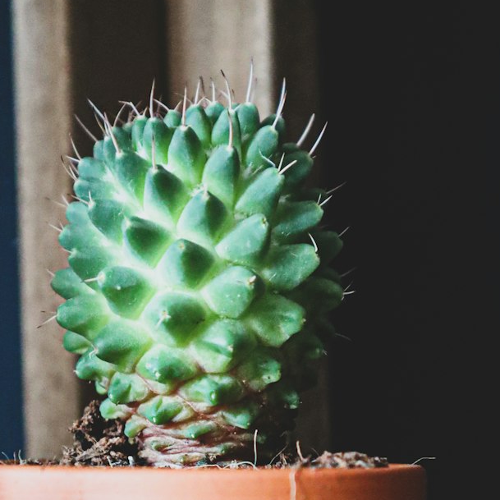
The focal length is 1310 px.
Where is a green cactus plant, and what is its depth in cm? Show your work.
Position in the image: (196, 279)
Edge pixels: (199, 83), (207, 464)
Apparent size = sqrt((207 - 199)^2 + (464 - 83)^2) = 381 px
Physical size ≈ 8.5 cm
Distance from the camera = focal length * physical size / apparent size = 1310 * 8.5 / 381 = 29.2 cm
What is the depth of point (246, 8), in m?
0.405
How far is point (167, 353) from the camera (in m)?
0.287
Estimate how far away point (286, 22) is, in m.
0.405
